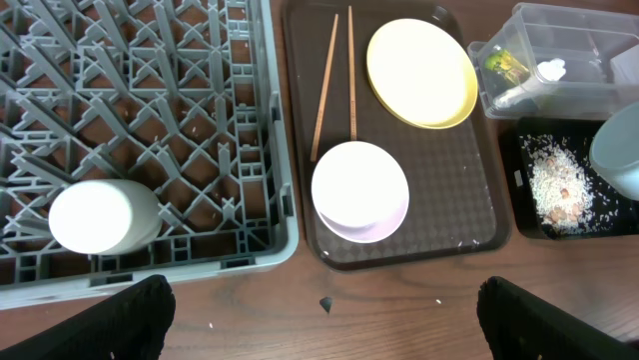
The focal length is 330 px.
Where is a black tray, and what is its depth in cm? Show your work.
Pixel: (577, 130)
Opposite edges: (561, 119), (576, 238)
Apparent size = √((576 − 561)² + (238 − 119)²) = 120 px
True size ≈ 19.5 cm
Distance from the camera = focal length × true size / apparent size = 330 × 19.5 / 120 = 53.6 cm
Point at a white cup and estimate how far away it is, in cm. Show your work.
Pixel: (105, 221)
Opposite edges: (105, 180), (105, 254)
Apparent size = 254 − 180 = 74 px
True size ≈ 5.8 cm
Distance from the camera = focal length × true size / apparent size = 330 × 5.8 / 74 = 25.9 cm
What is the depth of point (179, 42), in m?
0.40
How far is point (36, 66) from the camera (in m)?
0.35
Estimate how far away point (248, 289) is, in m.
0.36
